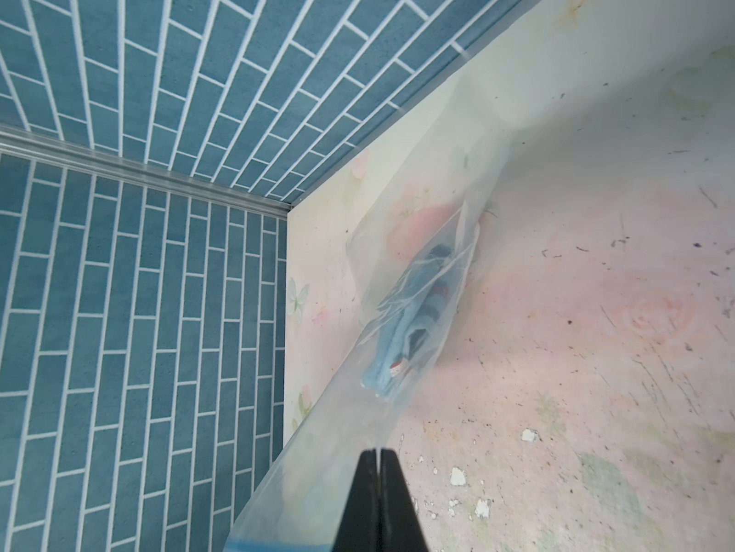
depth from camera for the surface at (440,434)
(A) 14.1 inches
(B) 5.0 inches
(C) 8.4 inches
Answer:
(A) 14.1 inches
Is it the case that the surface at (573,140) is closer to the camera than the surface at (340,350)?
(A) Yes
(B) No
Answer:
(A) Yes
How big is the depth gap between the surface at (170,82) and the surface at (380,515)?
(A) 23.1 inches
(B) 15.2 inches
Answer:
(B) 15.2 inches
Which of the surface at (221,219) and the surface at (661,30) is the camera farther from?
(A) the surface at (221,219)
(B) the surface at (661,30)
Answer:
(A) the surface at (221,219)
